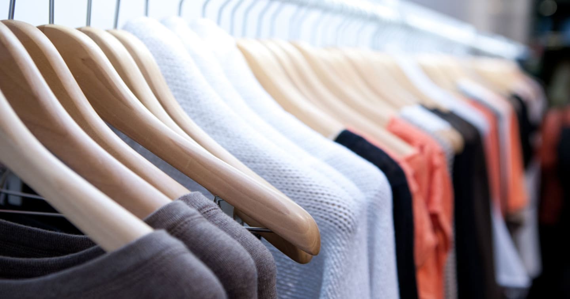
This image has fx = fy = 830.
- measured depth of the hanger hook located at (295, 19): 166.8 cm.
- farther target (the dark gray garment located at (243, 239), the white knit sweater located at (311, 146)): The white knit sweater.
